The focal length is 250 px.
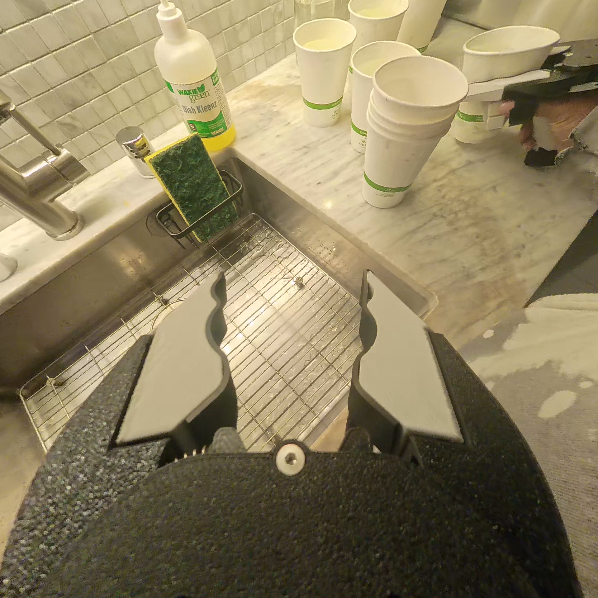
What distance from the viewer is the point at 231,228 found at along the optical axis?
0.566 metres

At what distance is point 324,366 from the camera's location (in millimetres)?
455

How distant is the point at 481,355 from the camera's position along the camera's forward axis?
23.0cm

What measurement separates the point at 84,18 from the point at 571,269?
186.9 cm

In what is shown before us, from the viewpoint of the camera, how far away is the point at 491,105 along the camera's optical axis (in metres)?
0.333

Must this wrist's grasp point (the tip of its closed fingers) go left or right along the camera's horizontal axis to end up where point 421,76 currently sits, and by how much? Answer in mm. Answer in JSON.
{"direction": "right", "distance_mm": 135}

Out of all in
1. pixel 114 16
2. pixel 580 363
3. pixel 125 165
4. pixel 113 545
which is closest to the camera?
pixel 113 545

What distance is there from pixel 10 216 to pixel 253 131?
410 mm

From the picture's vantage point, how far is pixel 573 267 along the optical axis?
1239 mm

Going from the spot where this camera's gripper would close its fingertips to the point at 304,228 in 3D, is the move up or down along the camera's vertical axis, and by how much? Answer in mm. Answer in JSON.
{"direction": "up", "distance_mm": 114}

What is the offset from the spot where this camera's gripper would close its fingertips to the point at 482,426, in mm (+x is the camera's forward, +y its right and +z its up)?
(-91, 45, -46)

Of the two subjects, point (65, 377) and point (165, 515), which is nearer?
point (165, 515)

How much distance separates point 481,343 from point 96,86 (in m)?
0.602

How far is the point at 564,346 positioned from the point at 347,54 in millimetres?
436

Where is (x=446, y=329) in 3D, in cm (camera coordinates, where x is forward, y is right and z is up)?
(29.6, 17.4, -3.6)

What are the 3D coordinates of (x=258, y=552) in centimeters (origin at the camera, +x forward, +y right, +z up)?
(4.0, -0.6, -4.1)

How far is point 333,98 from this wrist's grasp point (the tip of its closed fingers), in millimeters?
403

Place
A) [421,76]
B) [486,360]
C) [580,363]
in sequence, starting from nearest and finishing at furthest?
[580,363] < [486,360] < [421,76]

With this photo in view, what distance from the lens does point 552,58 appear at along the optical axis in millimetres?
313

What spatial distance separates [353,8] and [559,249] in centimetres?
47.5

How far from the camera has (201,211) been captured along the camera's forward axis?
44.2 cm

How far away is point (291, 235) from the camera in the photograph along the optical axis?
0.525 metres

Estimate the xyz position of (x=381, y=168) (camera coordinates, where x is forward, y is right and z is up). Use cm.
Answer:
(30.9, 10.2, 16.1)

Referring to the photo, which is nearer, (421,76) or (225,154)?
(421,76)

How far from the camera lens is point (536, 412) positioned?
150mm

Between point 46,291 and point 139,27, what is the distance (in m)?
0.407
